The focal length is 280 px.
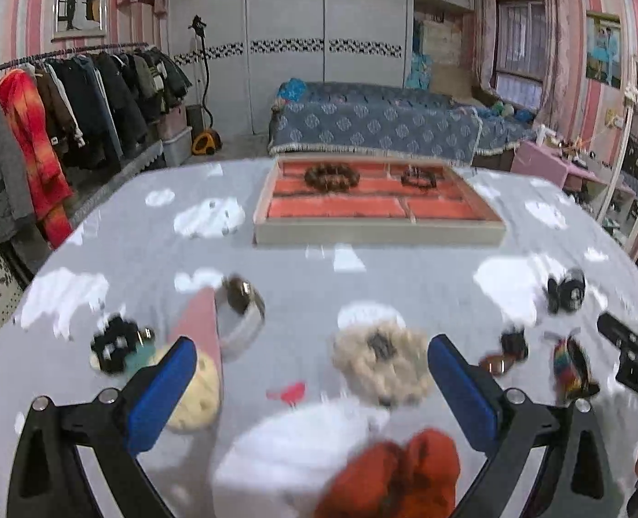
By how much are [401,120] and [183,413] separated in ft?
5.584

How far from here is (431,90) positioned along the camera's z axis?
297.7 centimetres

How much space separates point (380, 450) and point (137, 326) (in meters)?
0.239

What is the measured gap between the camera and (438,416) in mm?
174

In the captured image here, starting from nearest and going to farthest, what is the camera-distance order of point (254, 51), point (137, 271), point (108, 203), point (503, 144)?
point (137, 271) < point (108, 203) < point (503, 144) < point (254, 51)

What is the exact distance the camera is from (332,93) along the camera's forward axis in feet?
9.043

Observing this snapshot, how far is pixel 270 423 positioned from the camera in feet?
0.571

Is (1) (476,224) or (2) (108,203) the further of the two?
(2) (108,203)

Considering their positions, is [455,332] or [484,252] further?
[484,252]

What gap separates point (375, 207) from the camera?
0.406m

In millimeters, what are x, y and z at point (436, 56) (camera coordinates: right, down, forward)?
(1570, -2635, 2760)

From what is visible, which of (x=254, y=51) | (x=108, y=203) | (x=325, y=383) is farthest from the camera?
(x=254, y=51)

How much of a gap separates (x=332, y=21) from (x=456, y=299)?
11.751ft

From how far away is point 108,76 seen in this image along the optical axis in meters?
1.069

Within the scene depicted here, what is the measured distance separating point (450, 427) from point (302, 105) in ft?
5.193

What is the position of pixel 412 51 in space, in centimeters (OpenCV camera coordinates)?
(120.1, -259.7, 270.5)

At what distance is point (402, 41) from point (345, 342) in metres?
3.782

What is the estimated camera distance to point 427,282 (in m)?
0.288

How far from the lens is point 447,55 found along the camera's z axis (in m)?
2.725

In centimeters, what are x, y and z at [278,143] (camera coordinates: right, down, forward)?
(-22.2, -64.6, 148.1)

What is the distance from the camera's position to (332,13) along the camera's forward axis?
7.778ft

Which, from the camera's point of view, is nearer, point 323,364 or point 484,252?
point 323,364

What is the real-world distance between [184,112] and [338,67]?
74.69 inches
